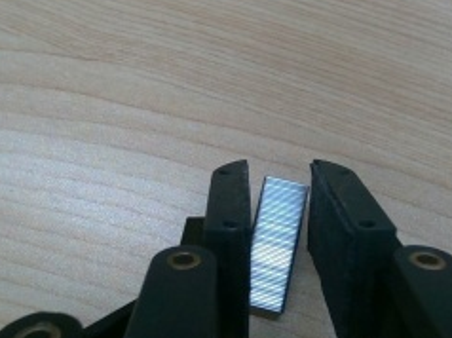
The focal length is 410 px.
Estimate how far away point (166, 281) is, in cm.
6.5
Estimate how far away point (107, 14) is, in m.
0.147
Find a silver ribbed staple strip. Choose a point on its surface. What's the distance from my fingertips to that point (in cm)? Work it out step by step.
Where the fingertips would meet: pixel (276, 200), depth ≈ 11.2 cm
Silver ribbed staple strip: pixel (282, 202), depth ≈ 9.8 cm
Ahead = object depth − fingertip depth = 9.8 − 11.2 = -1.4 cm
Right of the fingertips ≈ 0.0 cm
Down from the fingertips ≈ -0.1 cm
Straight-line distance = √(ahead² + right² + down²) = √((-1.4)² + 0.0² + (-0.1)²) = 1.4 cm
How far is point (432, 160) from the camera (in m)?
0.124
